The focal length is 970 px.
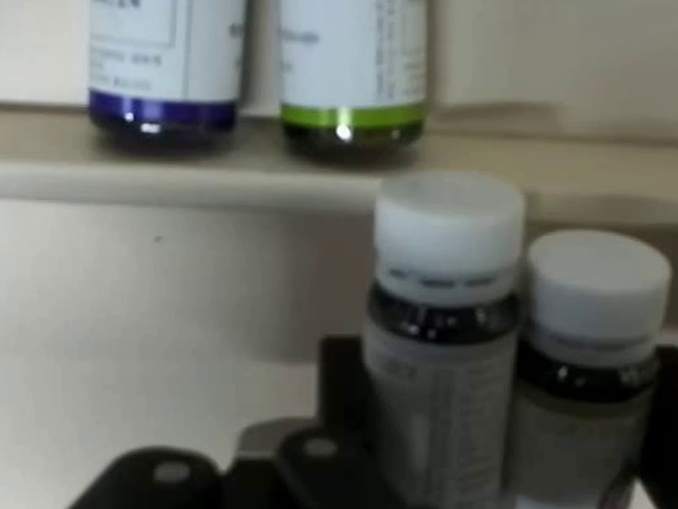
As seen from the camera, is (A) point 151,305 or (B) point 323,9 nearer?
(B) point 323,9

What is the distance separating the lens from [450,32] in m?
0.173

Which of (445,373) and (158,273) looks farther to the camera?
(158,273)

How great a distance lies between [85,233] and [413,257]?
0.065 m

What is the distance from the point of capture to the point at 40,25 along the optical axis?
0.162m

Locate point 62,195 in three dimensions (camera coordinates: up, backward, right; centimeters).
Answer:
(0.9, -15.2, -4.3)

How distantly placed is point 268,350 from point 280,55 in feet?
0.187

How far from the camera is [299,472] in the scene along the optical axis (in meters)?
0.118

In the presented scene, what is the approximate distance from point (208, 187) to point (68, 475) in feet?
0.235

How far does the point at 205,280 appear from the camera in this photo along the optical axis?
0.180 metres

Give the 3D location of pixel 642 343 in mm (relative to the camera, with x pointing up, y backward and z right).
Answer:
(-14, -147, 46)

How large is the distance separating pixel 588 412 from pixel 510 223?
1.29 inches

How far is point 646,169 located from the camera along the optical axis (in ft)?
0.574

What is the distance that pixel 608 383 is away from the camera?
0.149 metres

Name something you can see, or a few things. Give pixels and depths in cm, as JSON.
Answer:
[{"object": "light-wood tray", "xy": [5, 169], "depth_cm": 15.1}]

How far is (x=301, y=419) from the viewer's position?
180mm

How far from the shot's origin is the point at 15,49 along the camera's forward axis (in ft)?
0.535
